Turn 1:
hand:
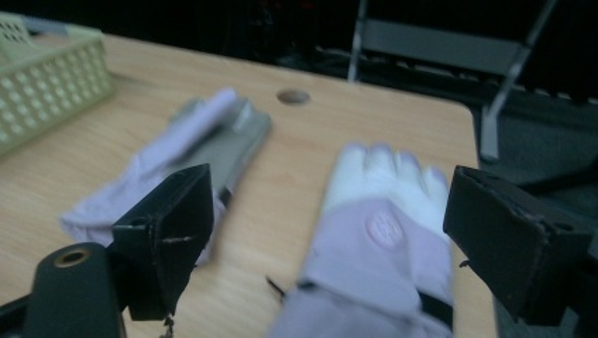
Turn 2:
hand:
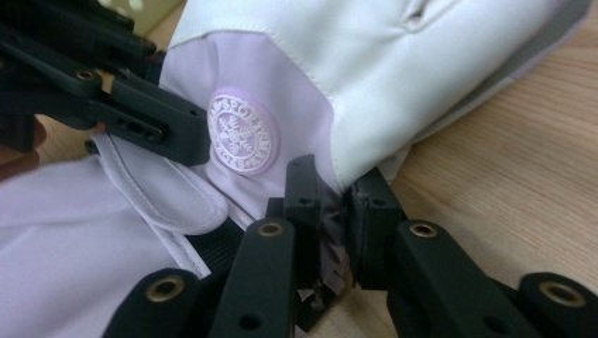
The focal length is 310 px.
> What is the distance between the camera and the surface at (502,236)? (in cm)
10.6 centimetres.
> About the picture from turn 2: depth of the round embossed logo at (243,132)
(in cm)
9.7 centimetres.
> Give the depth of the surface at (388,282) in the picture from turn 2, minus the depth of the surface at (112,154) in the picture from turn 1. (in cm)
-26.0 centimetres.
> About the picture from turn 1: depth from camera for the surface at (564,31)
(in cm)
166.2 centimetres.
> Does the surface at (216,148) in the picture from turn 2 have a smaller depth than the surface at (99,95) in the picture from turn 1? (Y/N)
Y.
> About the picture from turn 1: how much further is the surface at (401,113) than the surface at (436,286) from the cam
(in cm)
23.5 centimetres.
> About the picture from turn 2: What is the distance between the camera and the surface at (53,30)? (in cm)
13.1 centimetres.
